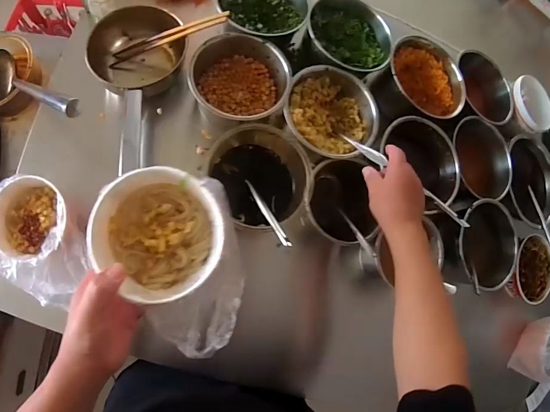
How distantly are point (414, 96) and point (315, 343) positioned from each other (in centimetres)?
54.5

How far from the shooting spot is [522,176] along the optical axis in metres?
0.682

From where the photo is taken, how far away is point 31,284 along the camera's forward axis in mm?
431

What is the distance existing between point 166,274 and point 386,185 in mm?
292

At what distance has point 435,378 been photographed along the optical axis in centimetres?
34.8

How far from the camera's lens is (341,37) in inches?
24.20

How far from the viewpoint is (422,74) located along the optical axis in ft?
2.108

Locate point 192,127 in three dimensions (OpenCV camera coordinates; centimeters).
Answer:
(-14.5, -14.4, 65.4)

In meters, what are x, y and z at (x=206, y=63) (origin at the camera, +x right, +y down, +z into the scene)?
(-0.105, -0.241, 0.584)

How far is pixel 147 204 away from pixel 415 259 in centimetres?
30.7

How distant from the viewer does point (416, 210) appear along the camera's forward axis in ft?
1.481

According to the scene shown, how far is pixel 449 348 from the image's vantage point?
0.360 m

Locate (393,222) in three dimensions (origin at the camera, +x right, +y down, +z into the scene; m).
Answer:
(0.147, 0.018, 0.444)

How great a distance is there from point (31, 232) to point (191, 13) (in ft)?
1.659

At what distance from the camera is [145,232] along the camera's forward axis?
13.95 inches

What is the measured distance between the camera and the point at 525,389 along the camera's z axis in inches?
26.00
